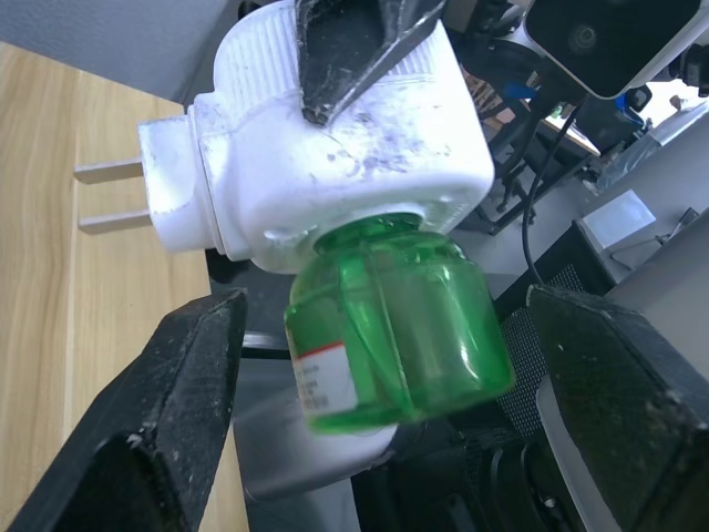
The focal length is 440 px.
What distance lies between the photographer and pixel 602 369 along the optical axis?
2.93 inches

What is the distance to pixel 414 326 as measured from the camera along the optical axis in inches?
3.18

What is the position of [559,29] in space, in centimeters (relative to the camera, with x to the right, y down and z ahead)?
(7.8, -8.9, 16.2)

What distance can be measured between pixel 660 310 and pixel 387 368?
0.205m

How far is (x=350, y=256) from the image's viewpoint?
0.083m

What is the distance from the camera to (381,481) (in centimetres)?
38.9

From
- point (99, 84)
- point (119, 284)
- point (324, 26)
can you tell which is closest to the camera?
point (324, 26)

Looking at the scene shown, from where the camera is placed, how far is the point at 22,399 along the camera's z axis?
23.4 centimetres

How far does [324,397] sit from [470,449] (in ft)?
0.982

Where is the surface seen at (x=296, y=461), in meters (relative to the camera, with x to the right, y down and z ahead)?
(-0.054, 0.185, 0.411)

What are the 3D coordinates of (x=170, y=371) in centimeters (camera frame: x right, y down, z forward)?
(-2.7, 1.6, 6.4)

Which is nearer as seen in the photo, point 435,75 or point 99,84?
point 435,75

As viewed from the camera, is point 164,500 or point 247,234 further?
point 247,234

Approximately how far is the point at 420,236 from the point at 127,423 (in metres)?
0.058

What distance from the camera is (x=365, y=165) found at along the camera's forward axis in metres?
0.080

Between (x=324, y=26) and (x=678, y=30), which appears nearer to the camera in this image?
(x=324, y=26)

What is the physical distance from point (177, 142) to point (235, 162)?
1.6 centimetres

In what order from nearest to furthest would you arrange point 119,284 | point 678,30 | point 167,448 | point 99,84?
point 167,448 < point 678,30 < point 119,284 < point 99,84

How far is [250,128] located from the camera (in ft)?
0.282

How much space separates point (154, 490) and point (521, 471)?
293 mm

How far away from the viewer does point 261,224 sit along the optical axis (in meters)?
0.086

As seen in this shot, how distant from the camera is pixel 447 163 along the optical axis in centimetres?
8.2

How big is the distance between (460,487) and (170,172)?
0.326m
